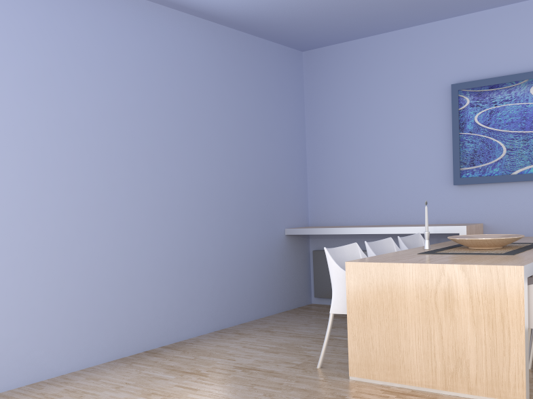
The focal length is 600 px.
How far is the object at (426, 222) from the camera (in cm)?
429.6
